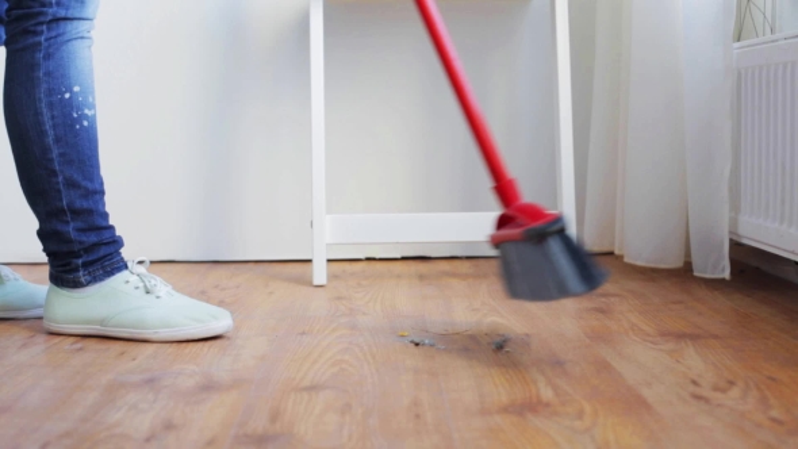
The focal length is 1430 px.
**Camera distance of the white sneaker at x=134, y=310?
[a] 1.97 metres
[b] 1.26 metres
[c] 4.81 metres
[d] 3.08 metres**
a

**How far off is the broom head from whoever took this picture?
[a] 1.72 metres
[b] 4.66 metres
[c] 2.83 metres
[d] 7.68 metres**
a

**How far back from the lens is the white rubber sole at x=144, y=333?
[a] 0.57 metres
[b] 1.95 metres
[c] 3.61 metres
[d] 1.05 metres**
b

**Is point x=774, y=10 less than 1.4 metres out from the lens?
[a] No
[b] Yes**
a

**Depth reading at point x=718, y=80?
[a] 0.25 metres
[b] 1.09 metres
[c] 2.29 metres
[d] 0.52 metres**
c

**Give me the range from the camera to point x=720, y=77.
[a] 2.29 metres
[b] 4.16 metres**
a

